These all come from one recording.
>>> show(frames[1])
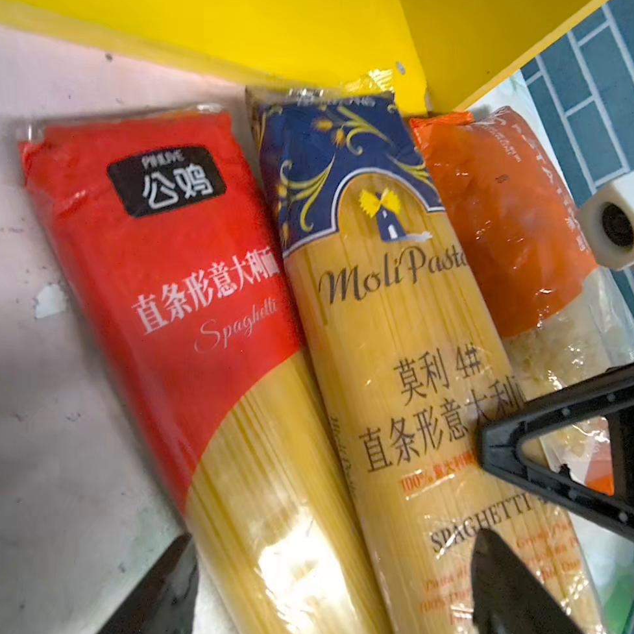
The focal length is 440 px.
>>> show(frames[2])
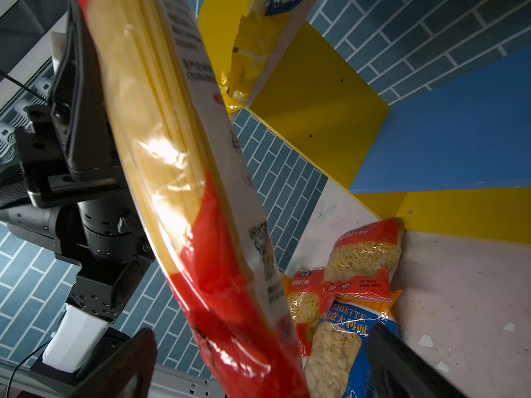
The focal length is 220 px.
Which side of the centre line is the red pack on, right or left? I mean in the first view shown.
left
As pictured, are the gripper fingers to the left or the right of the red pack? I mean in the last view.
left
